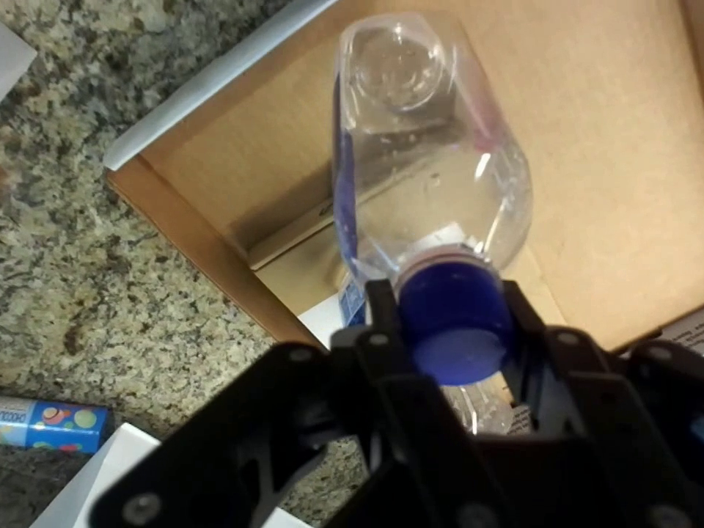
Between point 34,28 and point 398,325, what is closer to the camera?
point 398,325

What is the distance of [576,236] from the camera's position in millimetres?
398

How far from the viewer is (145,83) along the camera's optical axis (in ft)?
1.00

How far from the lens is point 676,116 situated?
0.35 metres

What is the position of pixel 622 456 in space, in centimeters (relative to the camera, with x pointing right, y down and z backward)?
(4.1, 2.9, -8.2)

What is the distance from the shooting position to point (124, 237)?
0.36 meters

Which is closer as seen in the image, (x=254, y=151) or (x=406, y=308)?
(x=406, y=308)

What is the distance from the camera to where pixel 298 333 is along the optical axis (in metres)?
0.40

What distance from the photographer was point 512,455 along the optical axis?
93 millimetres

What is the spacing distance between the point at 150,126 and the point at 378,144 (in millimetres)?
153

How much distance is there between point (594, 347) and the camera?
12.7 cm

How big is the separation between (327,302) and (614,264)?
22.7 cm

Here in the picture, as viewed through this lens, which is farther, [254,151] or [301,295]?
[301,295]

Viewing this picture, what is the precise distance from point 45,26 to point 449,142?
0.768 feet

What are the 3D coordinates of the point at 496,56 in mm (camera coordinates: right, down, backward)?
(83, -120, -311)

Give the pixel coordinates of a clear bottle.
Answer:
[433, 160]

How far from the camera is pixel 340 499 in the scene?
22.68 inches

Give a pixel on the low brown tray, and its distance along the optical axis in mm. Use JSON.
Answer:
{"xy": [623, 168], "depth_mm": 370}

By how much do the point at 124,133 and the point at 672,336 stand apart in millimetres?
455
